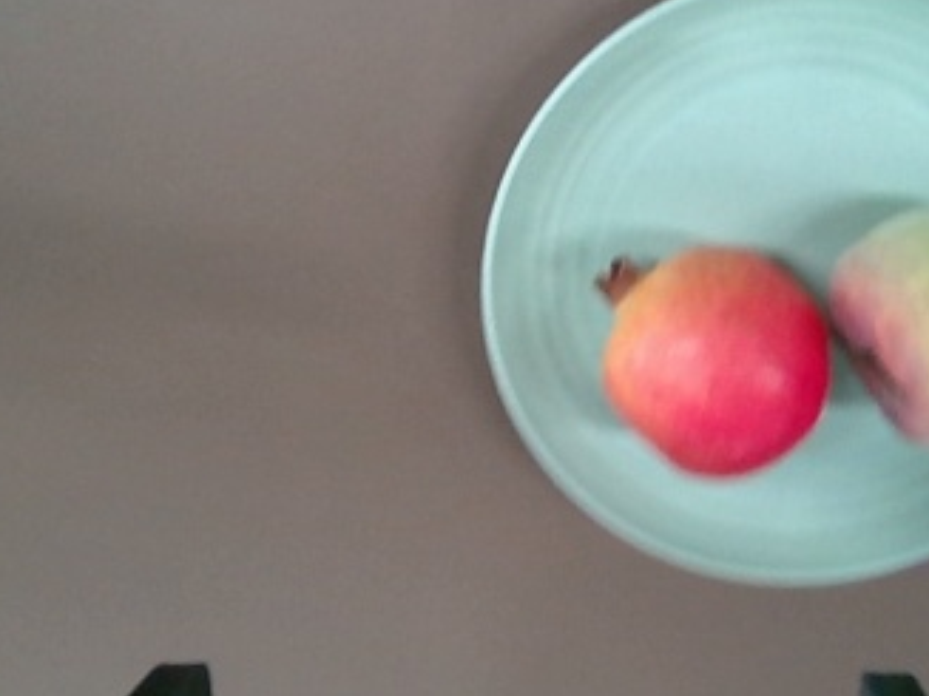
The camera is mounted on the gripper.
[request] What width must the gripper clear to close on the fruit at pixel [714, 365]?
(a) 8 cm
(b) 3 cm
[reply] (a)
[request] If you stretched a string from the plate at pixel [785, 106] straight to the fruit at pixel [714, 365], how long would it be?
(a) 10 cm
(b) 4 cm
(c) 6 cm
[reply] (a)
